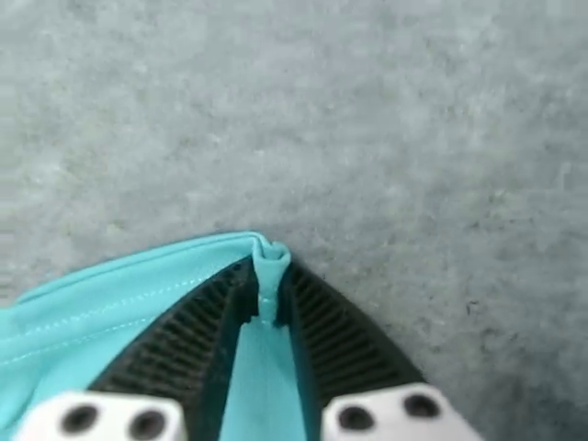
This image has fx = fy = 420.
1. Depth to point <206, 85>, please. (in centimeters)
12.2
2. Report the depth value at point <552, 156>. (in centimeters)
12.1
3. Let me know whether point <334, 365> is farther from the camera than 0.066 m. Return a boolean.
True
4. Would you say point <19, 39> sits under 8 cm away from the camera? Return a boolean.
False
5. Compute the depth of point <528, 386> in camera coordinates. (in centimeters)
12.6
